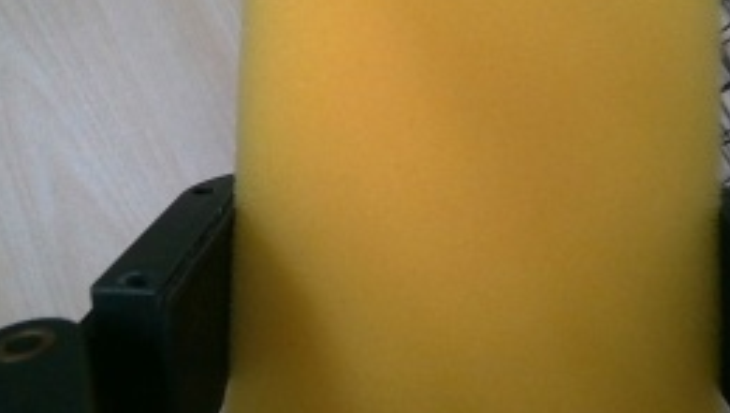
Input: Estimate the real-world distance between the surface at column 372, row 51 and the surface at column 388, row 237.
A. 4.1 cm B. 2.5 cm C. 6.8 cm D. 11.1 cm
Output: B
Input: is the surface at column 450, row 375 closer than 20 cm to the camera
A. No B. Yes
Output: B
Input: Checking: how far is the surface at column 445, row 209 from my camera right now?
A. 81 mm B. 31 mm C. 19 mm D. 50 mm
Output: A
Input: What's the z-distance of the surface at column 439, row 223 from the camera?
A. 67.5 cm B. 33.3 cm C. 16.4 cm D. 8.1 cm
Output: D
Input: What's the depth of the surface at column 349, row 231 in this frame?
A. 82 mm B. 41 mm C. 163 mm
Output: A
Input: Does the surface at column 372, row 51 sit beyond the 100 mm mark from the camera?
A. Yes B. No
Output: B
